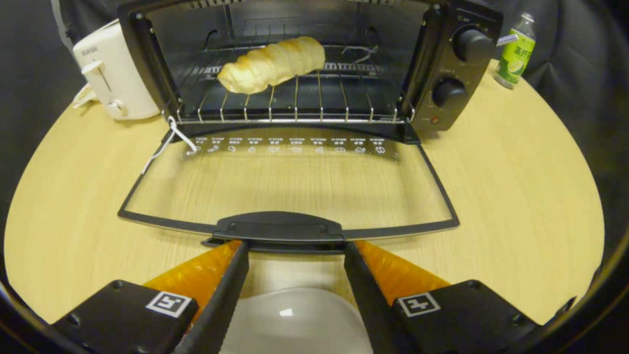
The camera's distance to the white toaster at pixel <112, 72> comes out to 17.5 cm.
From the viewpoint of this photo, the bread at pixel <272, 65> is 19.1 cm away.
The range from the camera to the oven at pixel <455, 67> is 16.6 cm.
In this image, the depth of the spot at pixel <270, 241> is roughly 14.6 cm.
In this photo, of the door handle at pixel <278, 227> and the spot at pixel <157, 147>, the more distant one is the spot at pixel <157, 147>.
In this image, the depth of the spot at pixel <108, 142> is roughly 24.2 cm.
